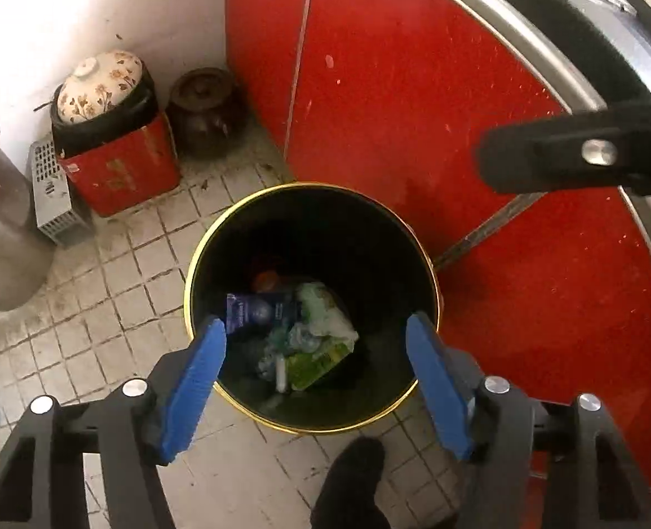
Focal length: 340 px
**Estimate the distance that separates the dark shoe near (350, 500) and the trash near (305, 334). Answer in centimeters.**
37.4 centimeters

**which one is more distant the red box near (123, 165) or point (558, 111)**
the red box near (123, 165)

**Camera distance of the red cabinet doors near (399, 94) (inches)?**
13.0 inches

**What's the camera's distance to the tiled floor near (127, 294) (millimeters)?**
726 millimeters

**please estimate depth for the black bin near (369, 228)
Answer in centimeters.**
38.2 centimeters

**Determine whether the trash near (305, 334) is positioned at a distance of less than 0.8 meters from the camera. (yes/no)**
yes

